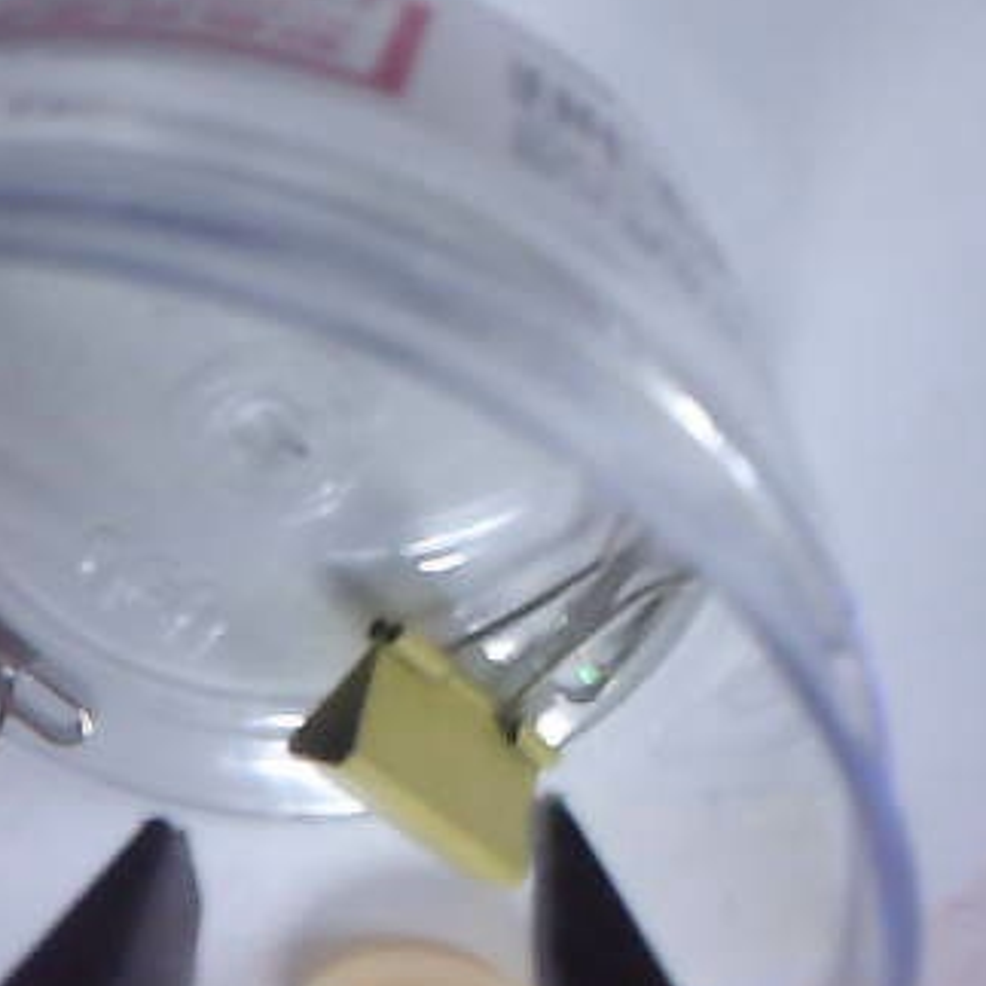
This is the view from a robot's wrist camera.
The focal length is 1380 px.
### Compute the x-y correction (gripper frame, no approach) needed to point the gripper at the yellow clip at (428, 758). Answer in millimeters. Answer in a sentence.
The alignment correction needed for the yellow clip at (428, 758) in the gripper's own frame is 2 millimeters right and 27 millimeters down.

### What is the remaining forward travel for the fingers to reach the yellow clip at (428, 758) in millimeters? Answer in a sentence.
The fingertips would draw even with the yellow clip at (428, 758) after a forward move of 33 millimeters.

